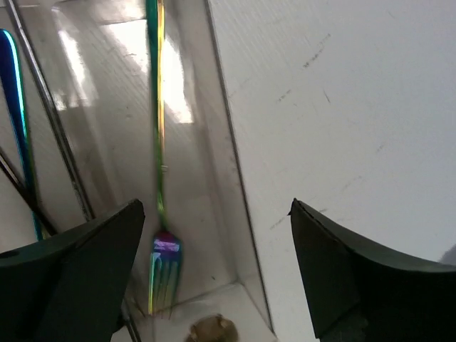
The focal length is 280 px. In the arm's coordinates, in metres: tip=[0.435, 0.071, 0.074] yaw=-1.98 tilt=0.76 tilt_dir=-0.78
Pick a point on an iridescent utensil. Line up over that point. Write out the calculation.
Iridescent utensil: pixel (167, 252)
Spot straight below the gripper: (193, 183)
Gap right in the picture ≈ -0.021 m
Gap up in the picture ≈ -0.052 m
Picture right, in the arm's axes = (cos(yaw), sin(yaw)) = (cos(-1.98), sin(-1.98)) = (-0.398, -0.917)
Picture up, in the arm's axes = (-sin(yaw), cos(yaw)) = (0.917, -0.398)
Move = gap right × picture right + gap up × picture up = -0.021 × (-0.398, -0.917) + (-0.052) × (0.917, -0.398) = (-0.039, 0.040) m
Goal = tip + move = (0.435, 0.071) + (-0.039, 0.040) = (0.396, 0.111) m
Length of the move = √((-0.039)² + 0.040²) = 0.056 m
Lined up before the move (within 0.02 m)? 0.056 ≥ 0.02, so no
